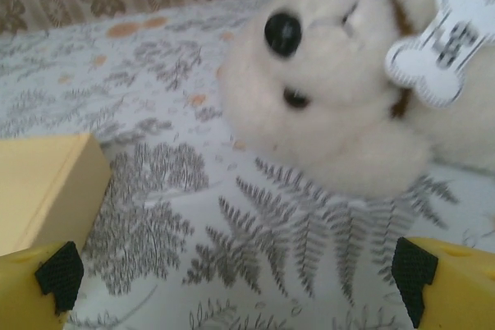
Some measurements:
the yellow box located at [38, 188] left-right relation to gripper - Left.
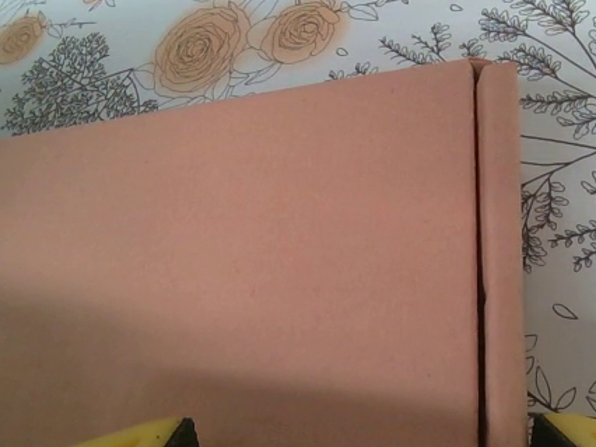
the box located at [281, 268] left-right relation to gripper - Left.
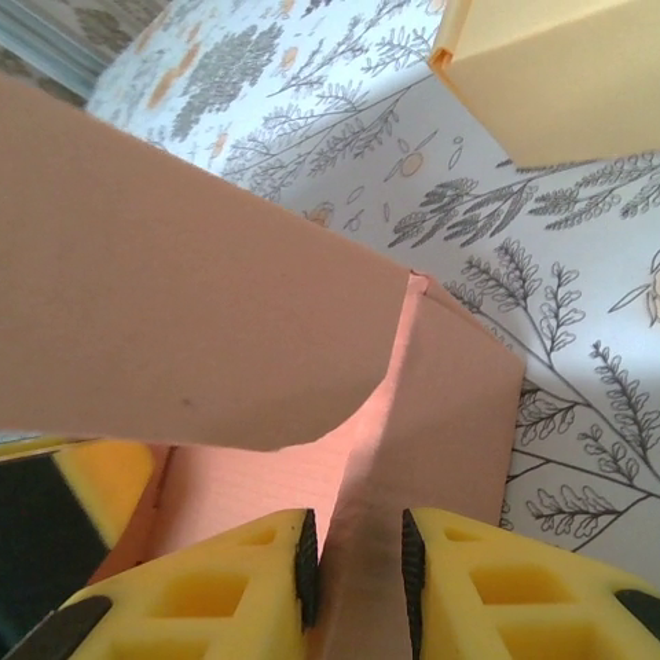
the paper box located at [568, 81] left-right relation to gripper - Right.
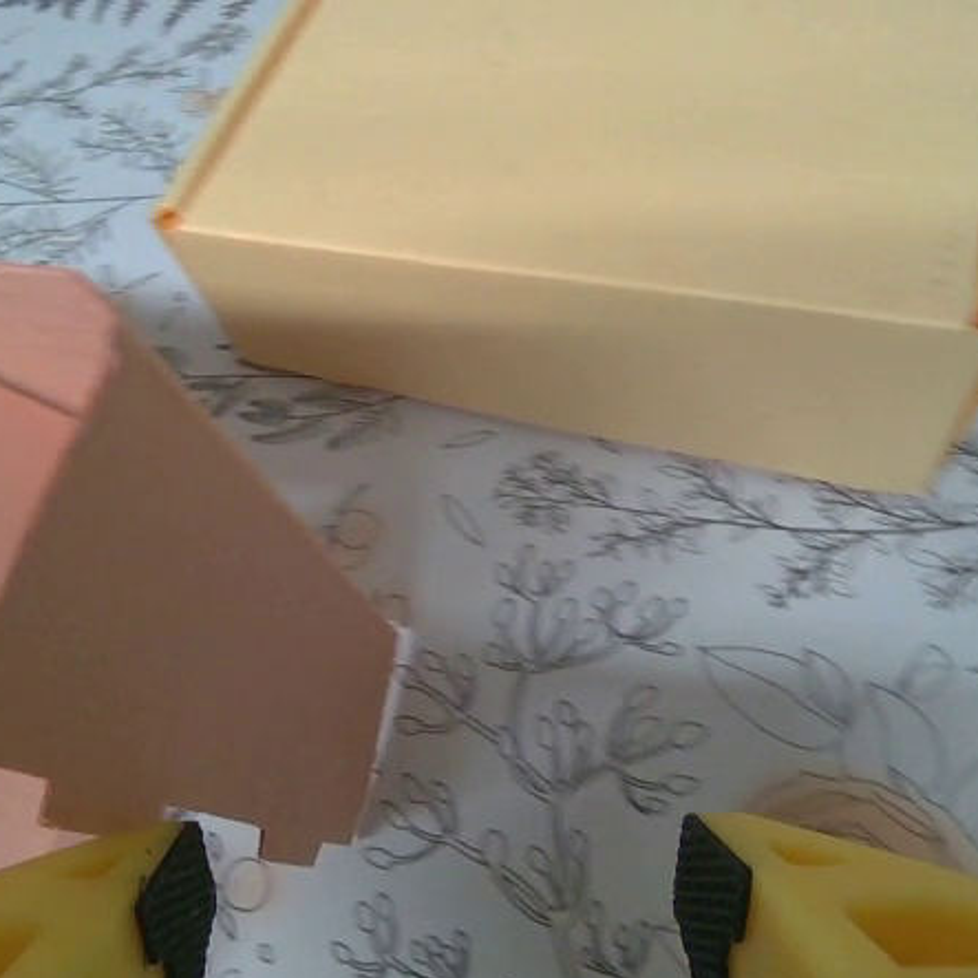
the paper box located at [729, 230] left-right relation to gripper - Right.
